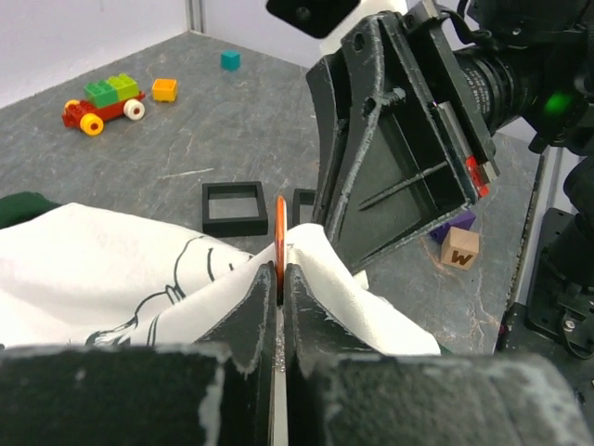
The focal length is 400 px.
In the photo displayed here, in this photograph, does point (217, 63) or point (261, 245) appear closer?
point (261, 245)

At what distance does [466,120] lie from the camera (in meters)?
0.19

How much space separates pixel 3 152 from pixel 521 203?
2.188ft

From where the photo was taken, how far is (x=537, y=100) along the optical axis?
25.4 centimetres

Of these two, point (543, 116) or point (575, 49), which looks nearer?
point (575, 49)

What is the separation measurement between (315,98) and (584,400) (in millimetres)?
337

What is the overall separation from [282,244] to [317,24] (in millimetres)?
146

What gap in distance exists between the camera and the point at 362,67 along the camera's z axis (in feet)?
0.61

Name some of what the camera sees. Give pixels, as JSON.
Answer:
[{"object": "brooch", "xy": [280, 228]}]

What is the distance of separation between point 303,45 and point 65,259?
0.59 metres

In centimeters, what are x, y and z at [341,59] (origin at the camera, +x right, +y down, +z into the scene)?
(2.3, -8.7, 21.4)

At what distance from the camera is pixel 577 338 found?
0.37 m

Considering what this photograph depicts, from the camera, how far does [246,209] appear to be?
0.46m

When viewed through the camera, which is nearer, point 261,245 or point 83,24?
point 261,245

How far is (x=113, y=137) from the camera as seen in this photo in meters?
0.54

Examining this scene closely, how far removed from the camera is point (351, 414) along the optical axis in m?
0.03

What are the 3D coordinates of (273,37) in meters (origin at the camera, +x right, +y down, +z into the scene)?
(-0.047, -0.360, 0.777)

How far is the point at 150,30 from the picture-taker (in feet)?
2.50
